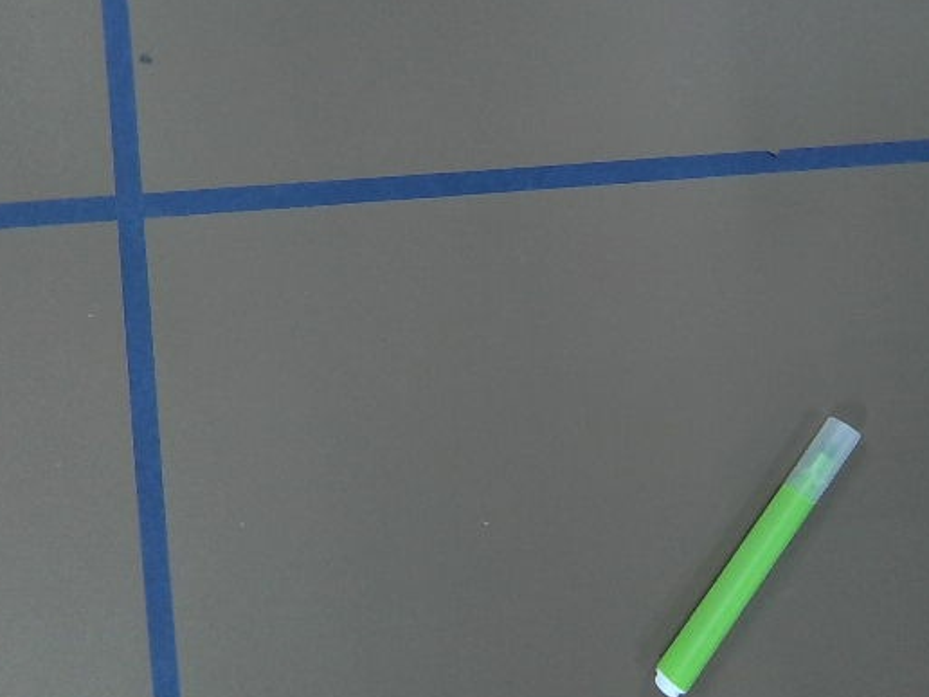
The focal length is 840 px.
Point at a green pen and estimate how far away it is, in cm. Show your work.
Position in the image: (758, 559)
Opposite edges: (662, 692), (845, 424)
Size in the image = √((845 − 662)² + (692 − 424)²) = 325 px
Actual size ≈ 13.4 cm
Distance = focal length × actual size ÷ size in the image = 840 × 13.4 ÷ 325 = 34.6 cm
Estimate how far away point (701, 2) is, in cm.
36.5
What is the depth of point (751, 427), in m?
0.361
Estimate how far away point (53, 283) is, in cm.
33.1
